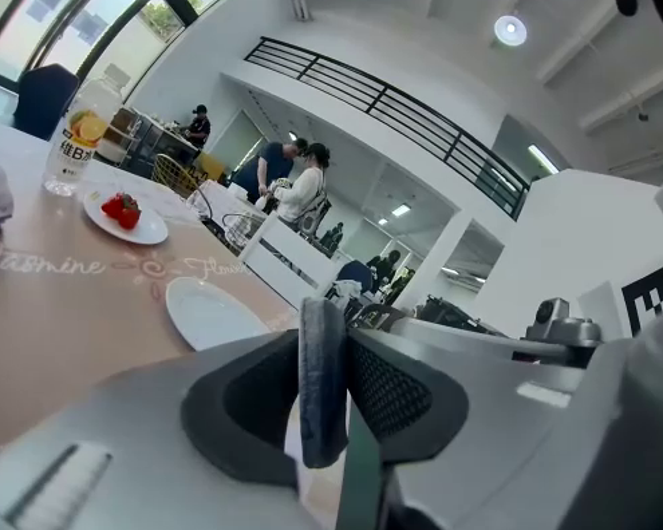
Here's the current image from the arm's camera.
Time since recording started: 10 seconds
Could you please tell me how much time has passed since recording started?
10 seconds have passed since recording started.
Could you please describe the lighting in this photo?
Bright, with daylight and ceiling lights
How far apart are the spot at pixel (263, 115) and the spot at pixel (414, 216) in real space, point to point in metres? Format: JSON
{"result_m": 4.36}
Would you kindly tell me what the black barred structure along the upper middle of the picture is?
A balcony railing
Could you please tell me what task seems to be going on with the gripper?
Possibly moving red items between plates
